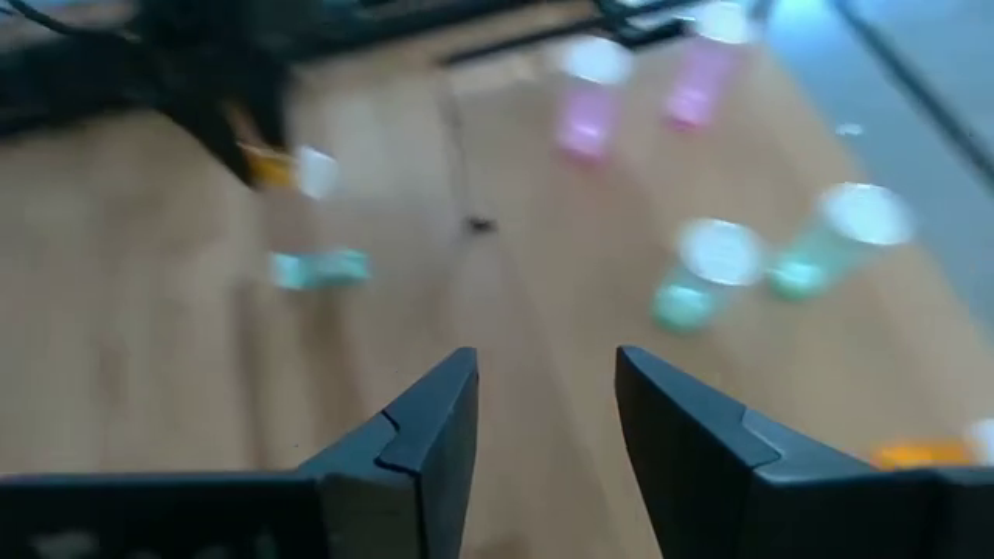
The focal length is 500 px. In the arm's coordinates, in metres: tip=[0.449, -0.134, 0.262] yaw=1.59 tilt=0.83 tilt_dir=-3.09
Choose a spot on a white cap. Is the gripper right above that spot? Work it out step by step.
White cap: at (719, 243)
Going straight down, the gripper lands at: (539, 479)
Error right in the image: about 0.065 m
Error up in the image: about 0.062 m
Image right, in the arm's axes = (cos(yaw), sin(yaw)) = (cos(1.59), sin(1.59)) = (-0.019, 1.000)
Image up, in the arm's axes = (-sin(yaw), cos(yaw)) = (-1.000, -0.019)
Move = error right * image right + error up * image up = 0.065 * (-0.019, 1.000) + 0.062 * (-1.000, -0.019) = (-0.063, 0.064) m
New position = tip + move = (0.449, -0.134) + (-0.063, 0.064) = (0.386, -0.070) m
Distance to move = sqrt((-0.063)^2 + 0.064^2) = 0.090 m
Lined up (within 0.02 m)? 0.090 >= 0.02, so no
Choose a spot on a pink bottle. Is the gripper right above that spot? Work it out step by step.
Pink bottle: at (722, 25)
Going straight down, the gripper lands at: (539, 479)
Error right in the image: about 0.087 m
Error up in the image: about 0.175 m
Image right, in the arm's axes = (cos(yaw), sin(yaw)) = (cos(1.59), sin(1.59)) = (-0.019, 1.000)
Image up, in the arm's axes = (-sin(yaw), cos(yaw)) = (-1.000, -0.019)
Move = error right * image right + error up * image up = 0.087 * (-0.019, 1.000) + 0.175 * (-1.000, -0.019) = (-0.177, 0.084) m
New position = tip + move = (0.449, -0.134) + (-0.177, 0.084) = (0.272, -0.050) m
Distance to move = sqrt((-0.177)^2 + 0.084^2) = 0.196 m
Lined up (within 0.02 m)? 0.196 >= 0.02, so no
